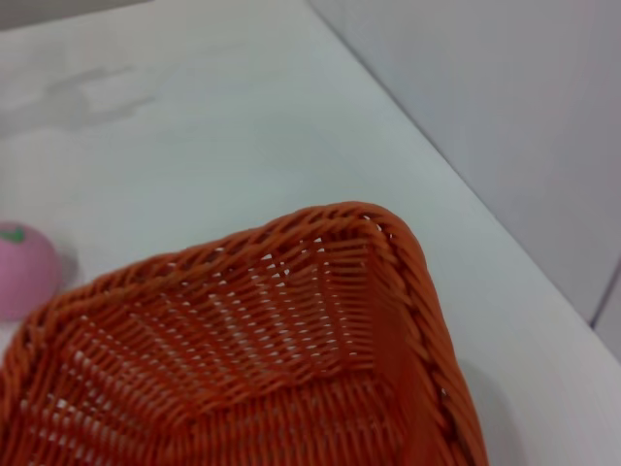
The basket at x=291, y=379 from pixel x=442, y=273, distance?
around 5.1 in
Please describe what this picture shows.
The picture shows a reddish-orange woven basket on a white surface beside a pale wall, with a rounded pink object bearing a green mark partly visible at the left edge.
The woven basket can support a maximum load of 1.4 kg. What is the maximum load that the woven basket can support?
The woven basket can support a maximum load of 1.4 kg.
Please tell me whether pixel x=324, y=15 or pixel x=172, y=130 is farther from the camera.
pixel x=324, y=15
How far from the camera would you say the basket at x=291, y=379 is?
around 14.1 in
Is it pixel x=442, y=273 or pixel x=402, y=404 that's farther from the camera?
pixel x=442, y=273
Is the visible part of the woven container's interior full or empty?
It appears empty.
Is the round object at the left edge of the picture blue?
No, the round object at the left edge is pink.
